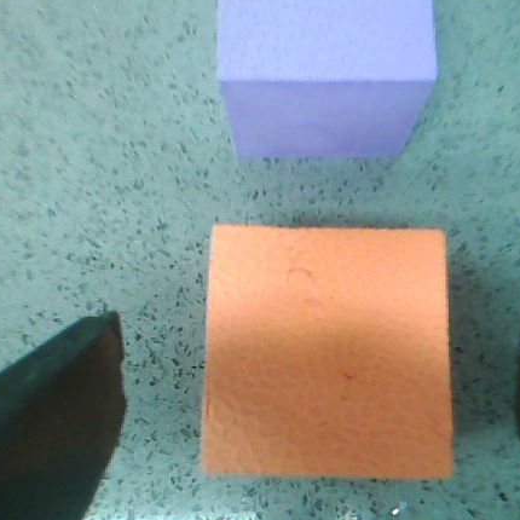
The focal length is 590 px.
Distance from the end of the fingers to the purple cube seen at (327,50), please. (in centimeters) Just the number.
8.9
